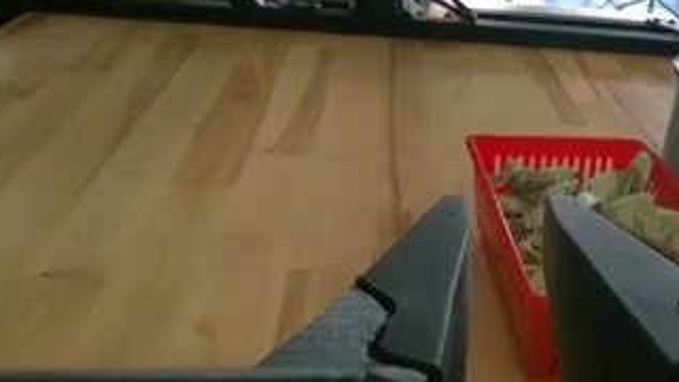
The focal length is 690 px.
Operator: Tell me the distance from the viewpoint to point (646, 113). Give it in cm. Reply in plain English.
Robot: From where the picture was taken, point (646, 113) is about 57.4 centimetres away.
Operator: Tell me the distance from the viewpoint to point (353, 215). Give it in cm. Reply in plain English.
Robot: From where the picture was taken, point (353, 215) is about 42.8 centimetres away.
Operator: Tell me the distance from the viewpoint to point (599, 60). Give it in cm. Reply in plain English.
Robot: From where the picture was taken, point (599, 60) is about 69.6 centimetres away.
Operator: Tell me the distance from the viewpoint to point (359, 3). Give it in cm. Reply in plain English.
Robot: From where the picture was taken, point (359, 3) is about 72.8 centimetres away.
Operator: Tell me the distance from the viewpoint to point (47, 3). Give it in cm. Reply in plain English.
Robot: From where the picture was taken, point (47, 3) is about 74.1 centimetres away.
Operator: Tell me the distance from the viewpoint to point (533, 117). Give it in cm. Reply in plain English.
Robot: From where the picture was taken, point (533, 117) is about 56.2 centimetres away.
